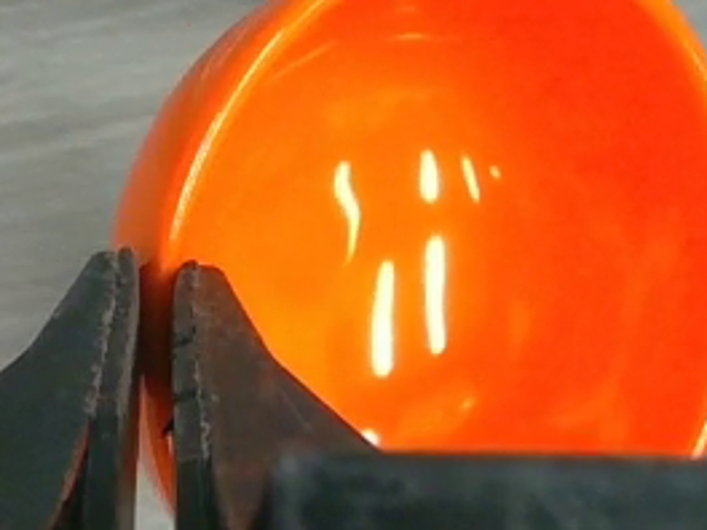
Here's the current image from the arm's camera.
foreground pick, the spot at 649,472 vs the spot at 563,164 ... The spot at 649,472.
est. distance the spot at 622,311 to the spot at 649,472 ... 185 mm.
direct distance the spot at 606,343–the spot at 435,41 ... 62 mm.
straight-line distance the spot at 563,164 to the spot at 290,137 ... 50 mm.
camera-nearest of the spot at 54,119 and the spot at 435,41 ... The spot at 435,41.
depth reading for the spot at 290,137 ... 203 mm.
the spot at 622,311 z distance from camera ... 218 mm.
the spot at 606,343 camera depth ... 218 mm.
